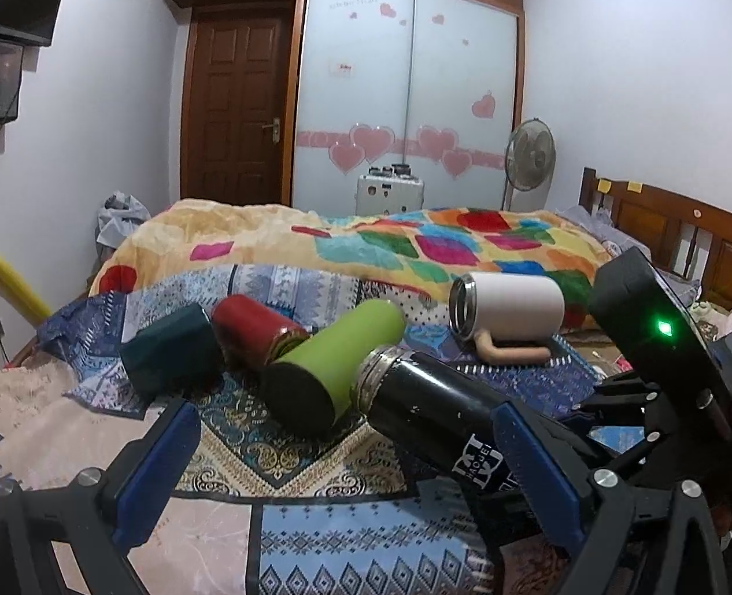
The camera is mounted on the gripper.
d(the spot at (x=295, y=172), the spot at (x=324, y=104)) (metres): 0.46
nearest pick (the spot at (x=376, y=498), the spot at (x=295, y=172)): spot at (x=376, y=498)
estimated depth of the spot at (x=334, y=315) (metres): 0.60
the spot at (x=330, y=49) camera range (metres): 1.76
